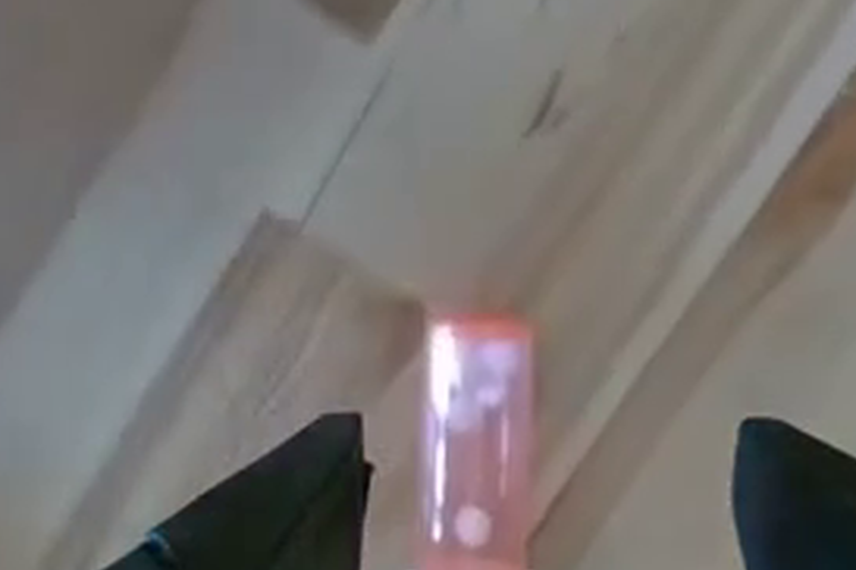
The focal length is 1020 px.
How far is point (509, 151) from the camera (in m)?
0.216
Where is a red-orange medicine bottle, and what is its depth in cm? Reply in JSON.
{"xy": [471, 471], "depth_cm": 22.1}
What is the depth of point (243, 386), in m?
0.220
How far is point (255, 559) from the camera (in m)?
0.072
